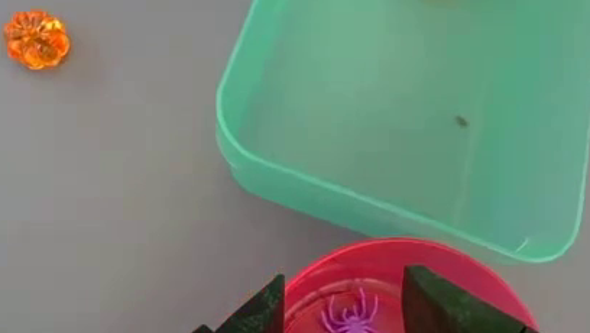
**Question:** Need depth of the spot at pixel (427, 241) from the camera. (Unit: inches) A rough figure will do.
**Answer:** 6 in

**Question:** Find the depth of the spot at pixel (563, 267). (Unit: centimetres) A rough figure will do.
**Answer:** 23 cm

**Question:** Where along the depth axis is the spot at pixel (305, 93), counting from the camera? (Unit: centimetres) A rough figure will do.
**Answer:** 22 cm

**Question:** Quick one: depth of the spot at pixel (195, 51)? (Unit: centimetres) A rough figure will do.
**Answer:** 21 cm

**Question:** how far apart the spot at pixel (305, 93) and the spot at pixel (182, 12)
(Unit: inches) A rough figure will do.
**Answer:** 3 in

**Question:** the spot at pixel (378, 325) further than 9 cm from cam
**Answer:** yes

